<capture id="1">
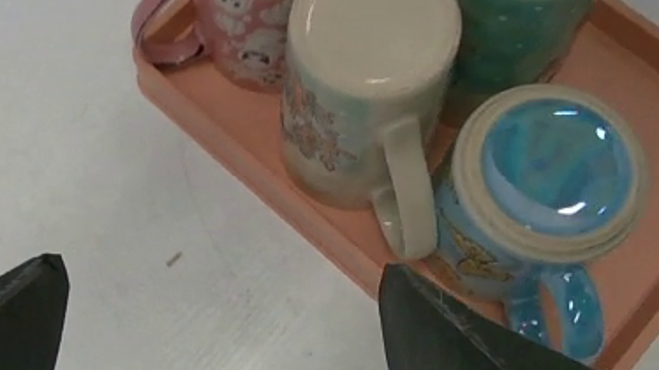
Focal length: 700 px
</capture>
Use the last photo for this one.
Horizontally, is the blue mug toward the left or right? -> Right
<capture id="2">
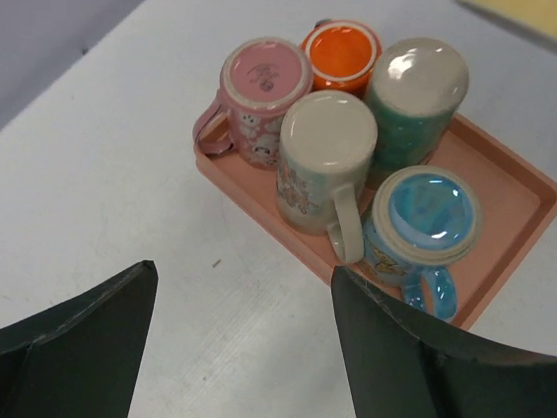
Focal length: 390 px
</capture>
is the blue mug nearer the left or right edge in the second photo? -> Right
